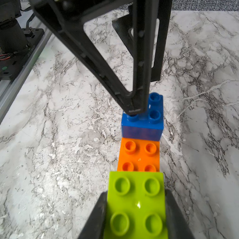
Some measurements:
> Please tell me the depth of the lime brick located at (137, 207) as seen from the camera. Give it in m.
0.082 m
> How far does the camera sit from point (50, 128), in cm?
29.4 cm
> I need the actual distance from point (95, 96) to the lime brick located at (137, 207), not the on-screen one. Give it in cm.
27.1 cm
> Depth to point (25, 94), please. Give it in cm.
34.4 cm
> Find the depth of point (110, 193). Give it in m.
0.088 m
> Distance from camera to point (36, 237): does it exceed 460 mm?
no
